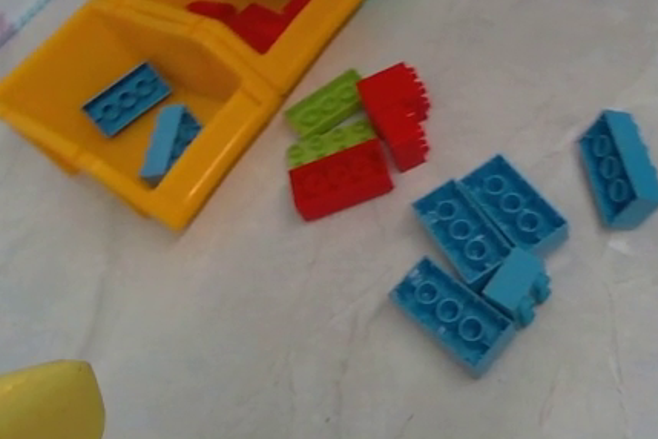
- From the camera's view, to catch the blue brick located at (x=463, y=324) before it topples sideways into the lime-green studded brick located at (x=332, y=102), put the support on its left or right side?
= left
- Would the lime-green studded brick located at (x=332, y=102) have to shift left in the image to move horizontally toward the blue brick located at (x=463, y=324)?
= no
